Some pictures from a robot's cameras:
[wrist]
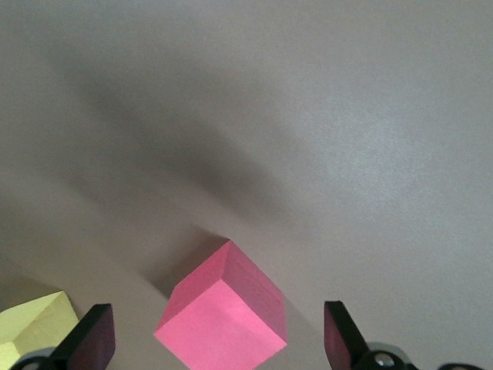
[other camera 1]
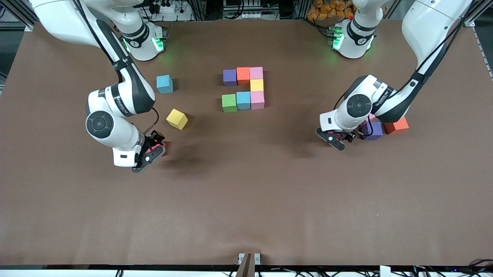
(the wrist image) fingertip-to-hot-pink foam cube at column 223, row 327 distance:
6.2 cm
